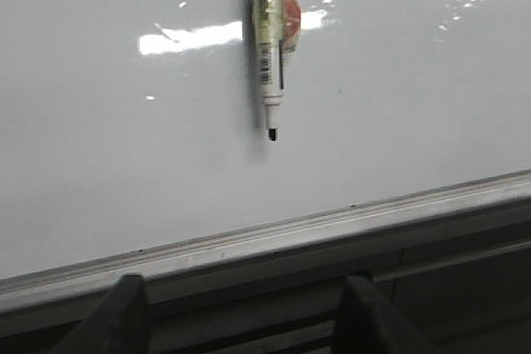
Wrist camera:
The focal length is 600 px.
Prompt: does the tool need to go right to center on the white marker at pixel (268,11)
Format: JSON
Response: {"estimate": true}

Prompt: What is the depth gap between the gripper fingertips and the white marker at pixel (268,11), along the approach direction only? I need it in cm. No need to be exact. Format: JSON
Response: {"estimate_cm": 24}

